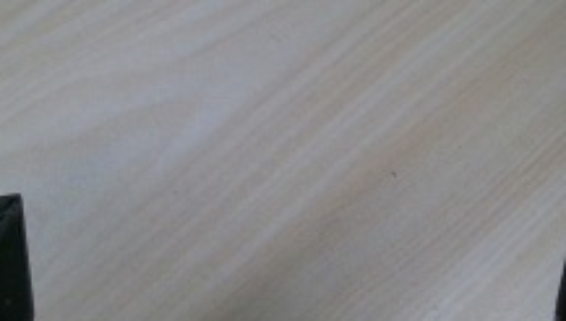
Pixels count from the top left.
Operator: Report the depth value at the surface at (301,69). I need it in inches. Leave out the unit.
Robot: 7.8
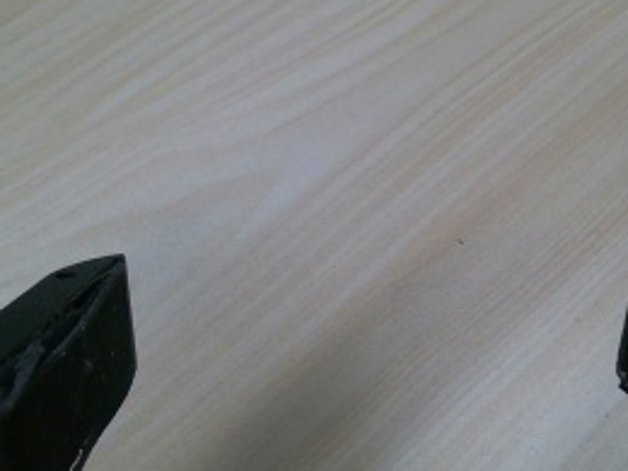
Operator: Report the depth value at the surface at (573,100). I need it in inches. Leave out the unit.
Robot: 8.3
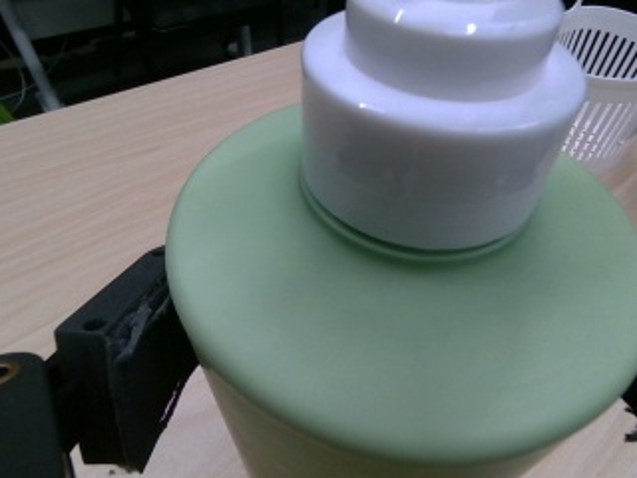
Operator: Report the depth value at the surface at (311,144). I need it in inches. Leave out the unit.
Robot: 2.3
